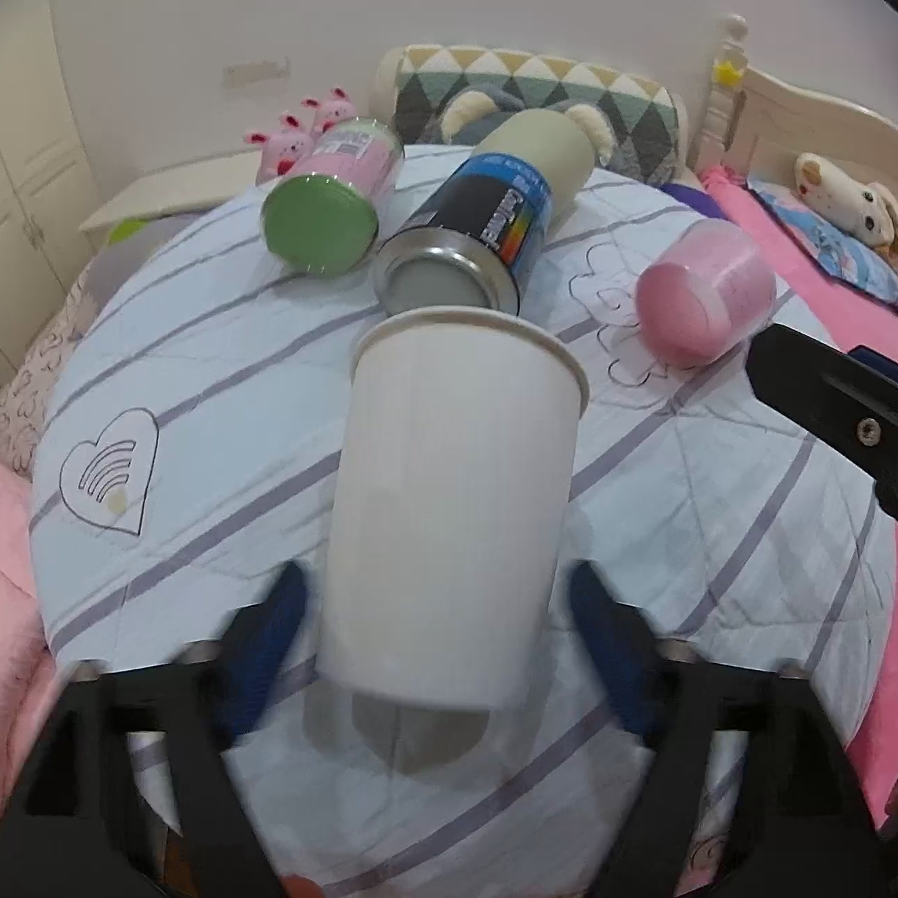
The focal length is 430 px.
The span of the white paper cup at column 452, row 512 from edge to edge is 5.7 centimetres.
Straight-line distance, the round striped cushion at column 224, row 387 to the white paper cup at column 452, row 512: 13.8 centimetres.
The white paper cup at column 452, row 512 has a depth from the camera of 8.8 centimetres.
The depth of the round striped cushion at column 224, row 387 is 17.4 centimetres.
